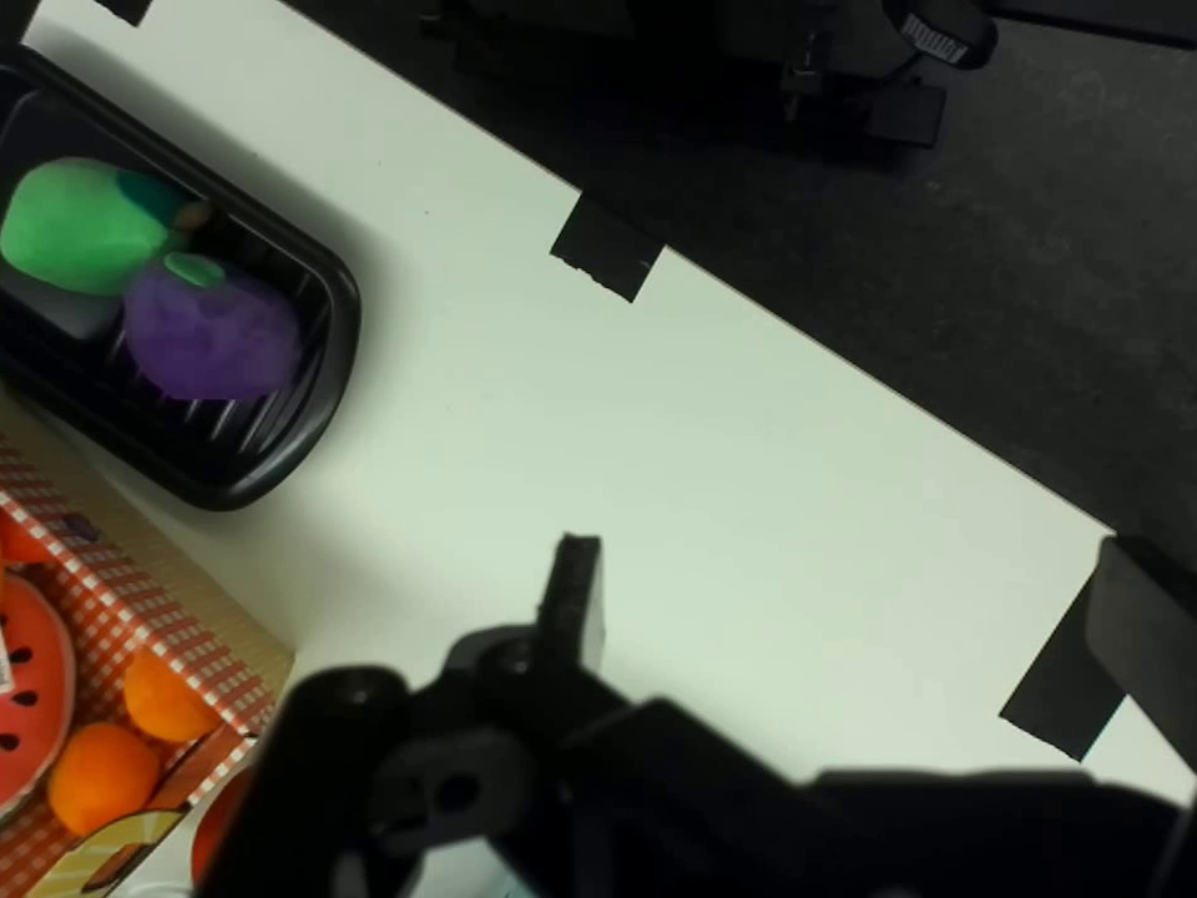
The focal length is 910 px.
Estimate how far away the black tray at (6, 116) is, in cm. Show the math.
Actual size ≈ 14.8 cm
Edges: (33, 397), (194, 158)
Size in the image = √((194 − 33)² + (397 − 158)²) = 288 px
Depth = focal length × actual size / size in the image = 910 × 14.8 / 288 = 46.8 cm
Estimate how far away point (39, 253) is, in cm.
43.0
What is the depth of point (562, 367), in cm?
47.8
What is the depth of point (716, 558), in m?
0.48
